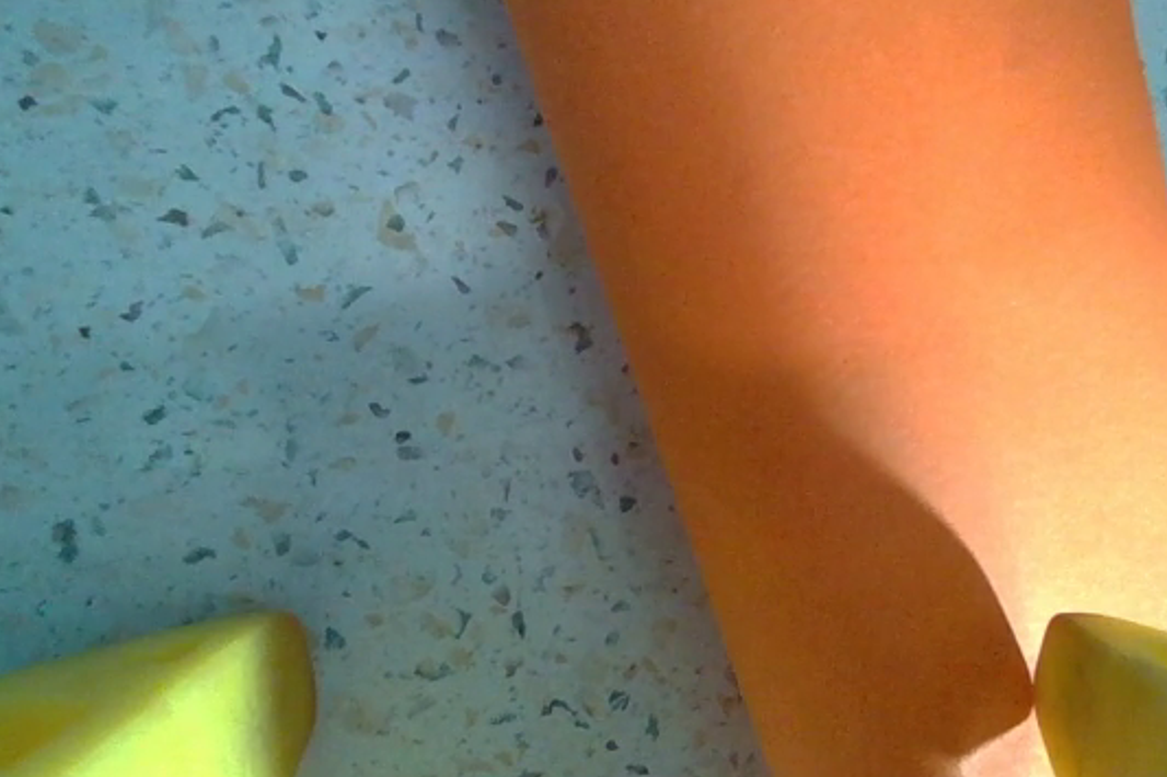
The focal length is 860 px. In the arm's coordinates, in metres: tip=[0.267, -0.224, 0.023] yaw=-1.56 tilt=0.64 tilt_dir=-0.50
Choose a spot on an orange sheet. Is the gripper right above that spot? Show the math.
Orange sheet: at (828, 49)
Going straight down, the gripper lands at: (631, 627)
Gap right in the image ≈ 0.010 m
Gap up in the image ≈ 0.062 m
Image right, in the arm's axes = (cos(yaw), sin(yaw)) = (cos(-1.56), sin(-1.56)) = (0.011, -1.000)
Image up, in the arm's axes = (-sin(yaw), cos(yaw)) = (1.000, 0.011)
Move = gap right * image right + gap up * image up = 0.010 * (0.011, -1.000) + 0.062 * (1.000, 0.011) = (0.062, -0.009) m
New position = tip + move = (0.267, -0.224) + (0.062, -0.009) = (0.329, -0.233) m
Length of the move = sqrt(0.062^2 + (-0.009)^2) = 0.063 m
Lined up (within 0.02 m)? 0.063 >= 0.02, so no
